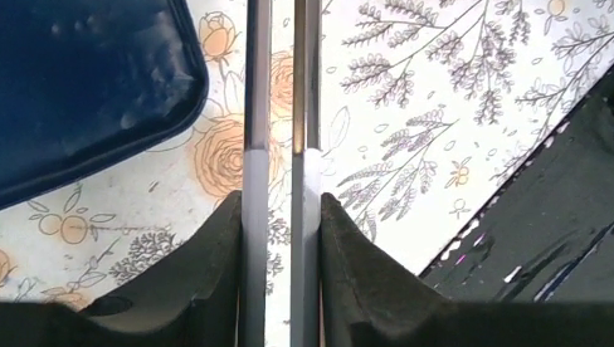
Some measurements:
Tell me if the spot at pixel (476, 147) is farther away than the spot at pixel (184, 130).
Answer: Yes.
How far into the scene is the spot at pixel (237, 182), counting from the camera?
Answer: 0.248m.
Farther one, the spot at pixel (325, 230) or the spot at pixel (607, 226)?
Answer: The spot at pixel (607, 226).
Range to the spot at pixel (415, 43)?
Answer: 0.252m.
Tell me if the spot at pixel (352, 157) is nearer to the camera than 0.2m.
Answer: No.
